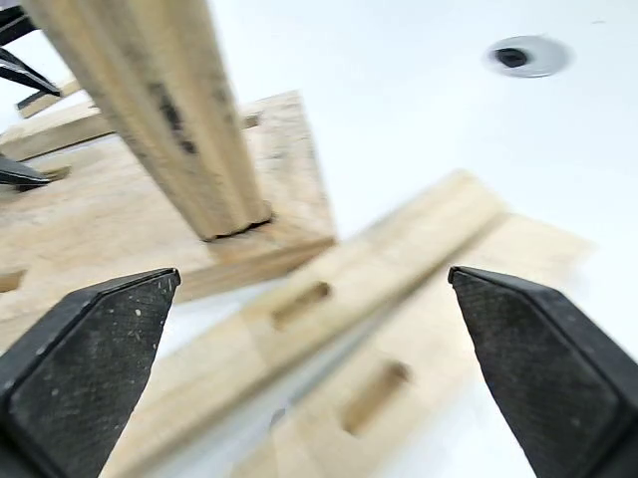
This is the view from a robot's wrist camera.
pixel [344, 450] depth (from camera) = 107 millimeters.
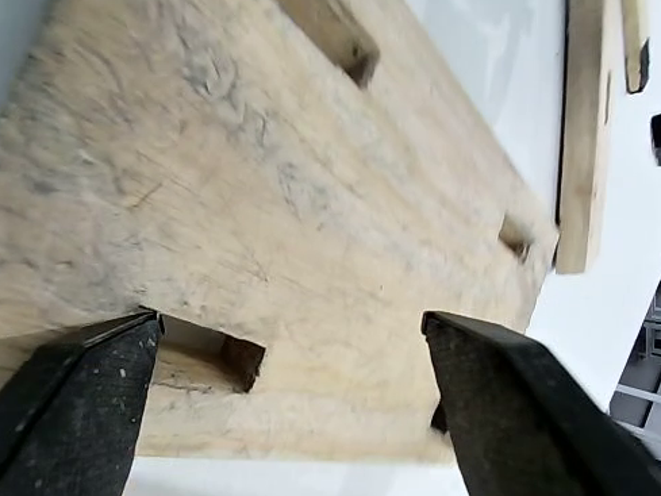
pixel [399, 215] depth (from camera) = 134 millimeters.
